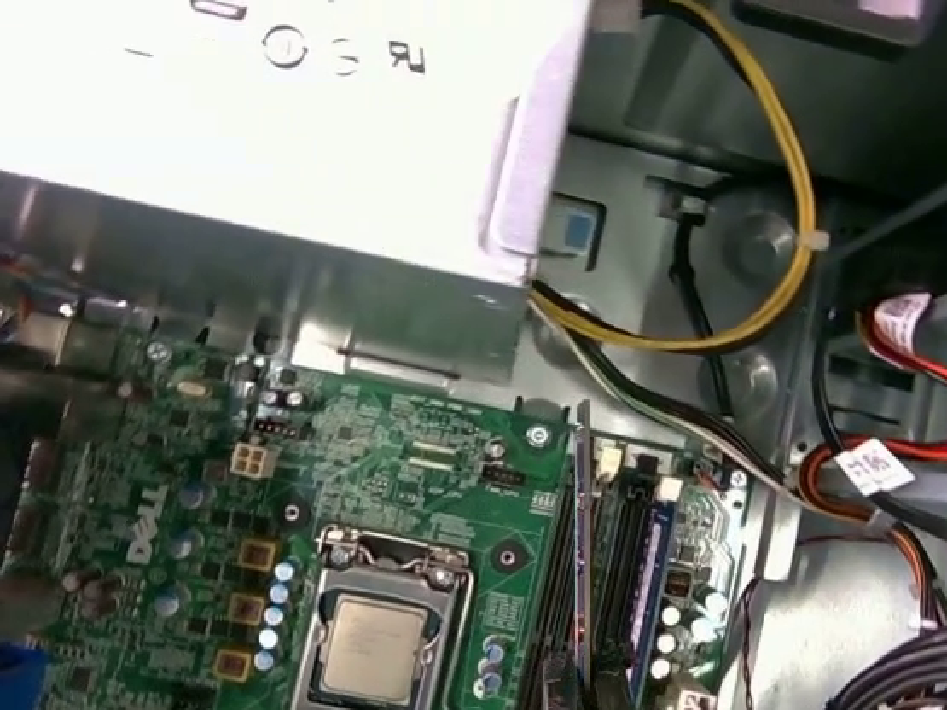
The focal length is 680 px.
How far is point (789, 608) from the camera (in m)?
0.256
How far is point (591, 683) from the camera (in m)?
0.134
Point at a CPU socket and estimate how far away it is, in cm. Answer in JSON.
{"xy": [388, 618], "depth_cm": 22.5}
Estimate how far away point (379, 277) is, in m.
0.109
